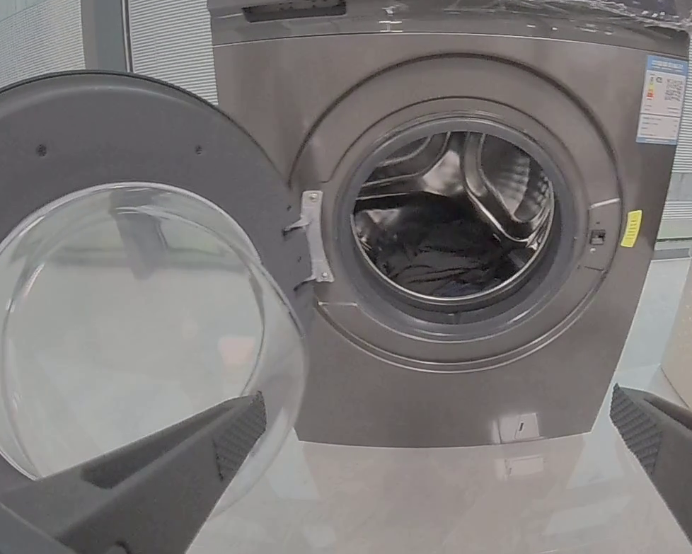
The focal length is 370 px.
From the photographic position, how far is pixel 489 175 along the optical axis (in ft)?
2.205

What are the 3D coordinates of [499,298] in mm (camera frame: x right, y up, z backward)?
(240, -39, -552)

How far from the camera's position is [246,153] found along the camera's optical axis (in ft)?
1.149

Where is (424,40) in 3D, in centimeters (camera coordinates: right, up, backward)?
(7.4, 24.8, -33.1)

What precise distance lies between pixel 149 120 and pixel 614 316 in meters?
0.630

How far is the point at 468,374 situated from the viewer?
1.867 ft

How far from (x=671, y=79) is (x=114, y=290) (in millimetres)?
622

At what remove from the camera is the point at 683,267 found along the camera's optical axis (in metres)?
1.040

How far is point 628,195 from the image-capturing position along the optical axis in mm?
374

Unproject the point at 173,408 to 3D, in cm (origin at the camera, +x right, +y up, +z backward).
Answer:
(-17.6, -13.4, -36.4)

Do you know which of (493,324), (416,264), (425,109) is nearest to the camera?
(425,109)

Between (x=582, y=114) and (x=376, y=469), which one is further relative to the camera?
(x=376, y=469)

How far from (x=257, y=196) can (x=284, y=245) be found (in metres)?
0.070

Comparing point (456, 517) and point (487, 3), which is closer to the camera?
point (487, 3)

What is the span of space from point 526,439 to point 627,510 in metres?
0.237

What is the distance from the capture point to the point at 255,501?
25.50 inches

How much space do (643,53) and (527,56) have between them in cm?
14.9

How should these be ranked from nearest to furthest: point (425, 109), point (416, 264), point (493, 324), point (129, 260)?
point (129, 260)
point (425, 109)
point (493, 324)
point (416, 264)

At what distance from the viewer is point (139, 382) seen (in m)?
0.333

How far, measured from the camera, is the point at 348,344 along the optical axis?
57.0cm

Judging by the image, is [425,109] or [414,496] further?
[414,496]

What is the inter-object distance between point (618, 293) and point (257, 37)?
594mm

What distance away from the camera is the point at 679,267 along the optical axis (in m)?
1.045
